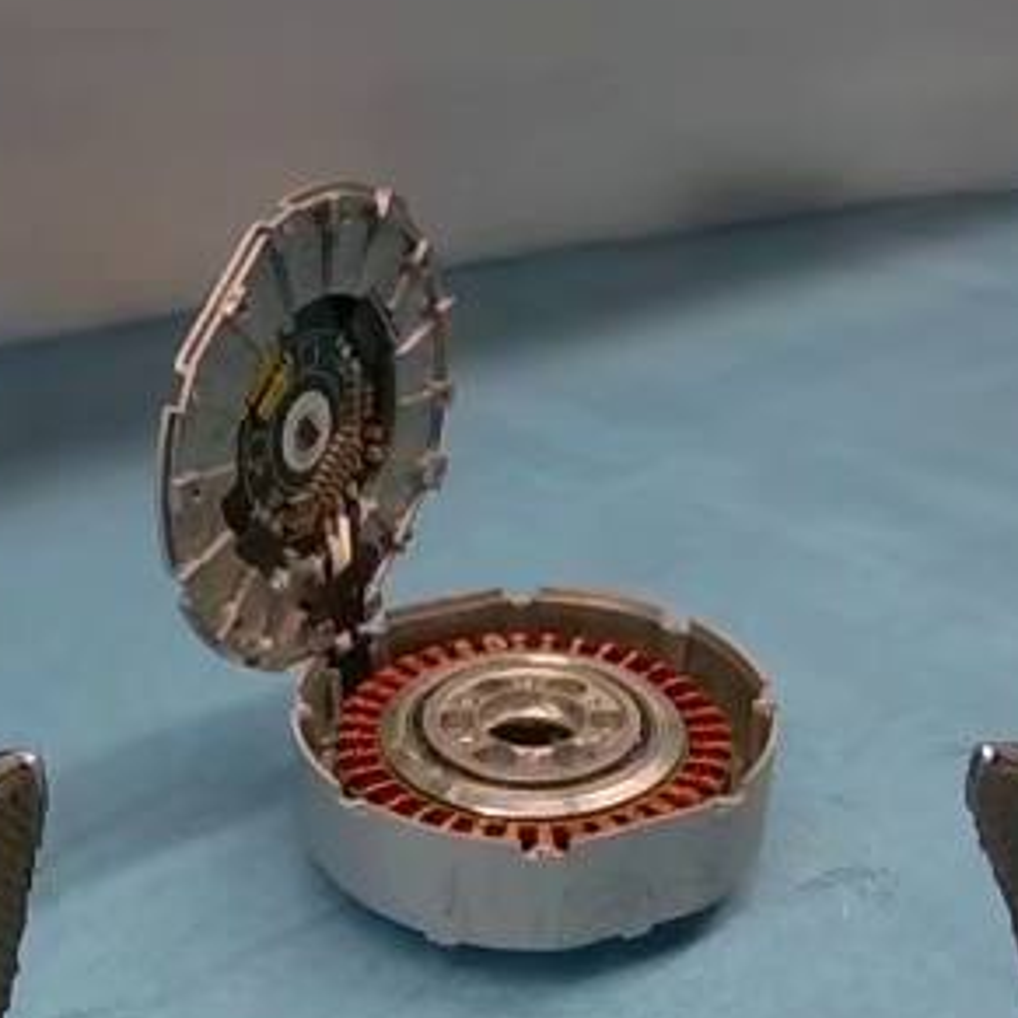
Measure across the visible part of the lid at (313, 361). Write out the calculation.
Real size ≈ 9.1 cm
Edges: (275, 665), (335, 186)
Size in the image = sqrt((335 - 275)^2 + (665 - 186)^2) = 483 px
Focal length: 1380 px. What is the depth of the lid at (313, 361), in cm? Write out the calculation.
Distance from the camera = focal length * real size / size in the image = 1380 * 9.1 / 483 = 26.0 cm
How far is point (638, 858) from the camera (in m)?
0.238
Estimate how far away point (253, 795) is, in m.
0.301
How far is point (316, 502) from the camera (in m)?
0.277
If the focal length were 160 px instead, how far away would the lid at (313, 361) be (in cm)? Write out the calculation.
Distance from the camera = focal length * real size / size in the image = 160 * 9.1 / 483 = 3.0 cm
